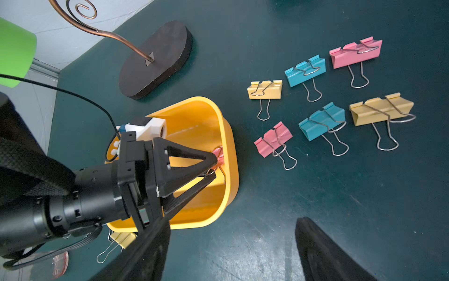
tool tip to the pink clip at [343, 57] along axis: 181 mm
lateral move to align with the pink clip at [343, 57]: right: 160 mm
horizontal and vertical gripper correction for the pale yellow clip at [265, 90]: right: 59 mm; up: 39 mm
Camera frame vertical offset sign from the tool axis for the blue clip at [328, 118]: up
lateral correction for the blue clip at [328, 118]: right
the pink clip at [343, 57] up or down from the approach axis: up
